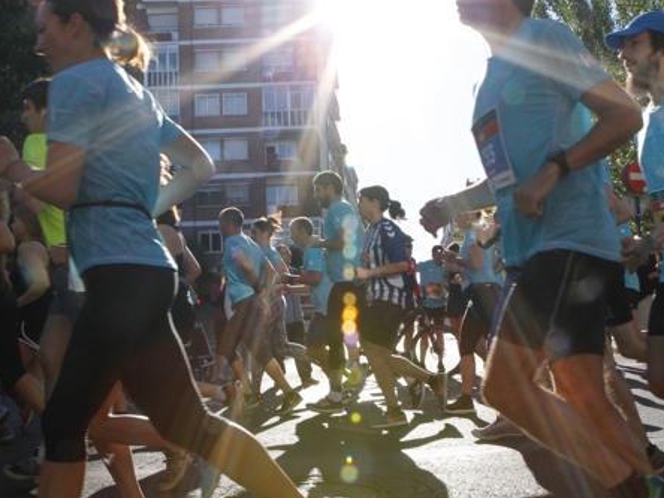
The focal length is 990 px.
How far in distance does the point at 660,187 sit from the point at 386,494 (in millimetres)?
1923

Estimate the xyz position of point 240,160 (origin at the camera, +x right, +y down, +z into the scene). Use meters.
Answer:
(-5.38, -5.16, 58.12)

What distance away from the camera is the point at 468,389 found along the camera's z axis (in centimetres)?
820

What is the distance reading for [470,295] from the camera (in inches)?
357

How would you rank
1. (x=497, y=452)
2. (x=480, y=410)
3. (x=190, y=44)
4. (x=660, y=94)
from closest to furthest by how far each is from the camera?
1. (x=660, y=94)
2. (x=497, y=452)
3. (x=480, y=410)
4. (x=190, y=44)

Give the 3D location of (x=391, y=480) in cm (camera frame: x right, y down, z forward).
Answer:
(30, 118, 508)

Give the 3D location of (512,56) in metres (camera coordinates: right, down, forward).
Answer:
(0.56, -0.60, 3.05)

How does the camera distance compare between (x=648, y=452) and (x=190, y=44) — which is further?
(x=190, y=44)

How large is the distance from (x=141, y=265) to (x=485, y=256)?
6647 millimetres

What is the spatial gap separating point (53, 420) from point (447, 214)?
1.48 m

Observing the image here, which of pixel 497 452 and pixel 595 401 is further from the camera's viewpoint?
pixel 497 452

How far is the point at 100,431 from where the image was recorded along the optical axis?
3.86 metres

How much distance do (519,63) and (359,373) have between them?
8.24 meters

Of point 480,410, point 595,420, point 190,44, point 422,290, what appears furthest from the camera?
point 190,44

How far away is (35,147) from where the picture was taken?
482 centimetres

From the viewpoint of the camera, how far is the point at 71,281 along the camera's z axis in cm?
393

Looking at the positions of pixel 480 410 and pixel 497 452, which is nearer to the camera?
pixel 497 452

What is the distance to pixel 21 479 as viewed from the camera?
5.31 m

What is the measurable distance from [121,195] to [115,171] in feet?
0.23

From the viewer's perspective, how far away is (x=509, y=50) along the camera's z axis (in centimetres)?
306

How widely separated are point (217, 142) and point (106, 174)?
55.7 meters

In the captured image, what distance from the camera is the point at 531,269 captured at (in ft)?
9.51

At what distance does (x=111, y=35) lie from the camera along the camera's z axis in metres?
3.06
